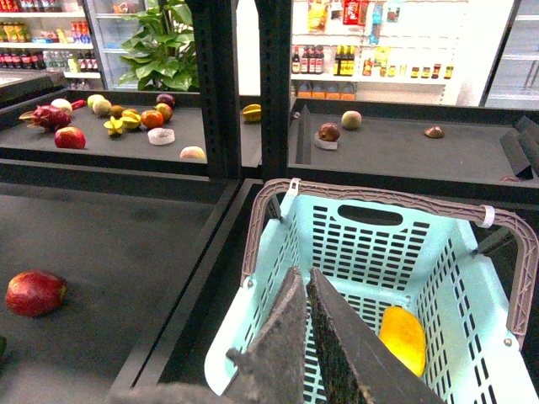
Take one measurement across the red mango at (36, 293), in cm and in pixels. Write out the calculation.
Real size ≈ 8.0 cm
Edges: (36, 270), (36, 316)
Size in the image = 316 - 270 = 46 px
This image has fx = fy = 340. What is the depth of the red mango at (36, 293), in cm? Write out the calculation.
Depth = focal length · real size / size in the image = 340 · 8.0 / 46 = 59.1 cm
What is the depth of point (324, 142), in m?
1.242
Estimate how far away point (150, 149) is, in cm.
124.7
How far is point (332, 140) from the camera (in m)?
1.278
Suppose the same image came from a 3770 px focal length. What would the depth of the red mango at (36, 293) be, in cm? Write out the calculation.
Depth = focal length · real size / size in the image = 3770 · 8.0 / 46 = 655.7 cm
